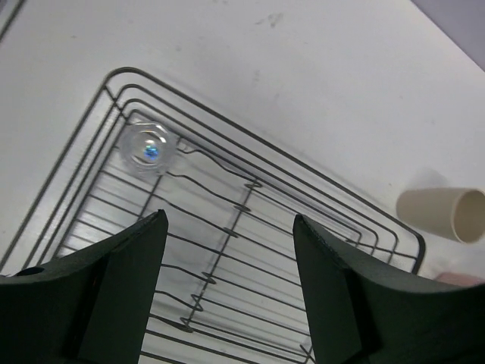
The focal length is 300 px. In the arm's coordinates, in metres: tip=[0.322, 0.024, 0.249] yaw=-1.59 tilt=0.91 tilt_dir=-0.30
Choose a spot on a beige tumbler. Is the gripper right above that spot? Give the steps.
Beige tumbler: pixel (447, 212)
Spot straight below the gripper: (172, 194)
Error right in the image ≈ 0.350 m
Error up in the image ≈ -0.021 m
Image right, in the arm's axes = (cos(yaw), sin(yaw)) = (cos(-1.59), sin(-1.59)) = (-0.019, -1.000)
Image up, in the arm's axes = (-sin(yaw), cos(yaw)) = (1.000, -0.019)
Move = error right * image right + error up * image up = 0.350 * (-0.019, -1.000) + (-0.021) * (1.000, -0.019) = (-0.028, -0.350) m
Target = tip + move = (0.322, 0.024) + (-0.028, -0.350) = (0.294, -0.326) m
Distance to move = sqrt((-0.028)^2 + (-0.350)^2) = 0.351 m
Lined up (within 0.02 m)? 0.351 >= 0.02, so no
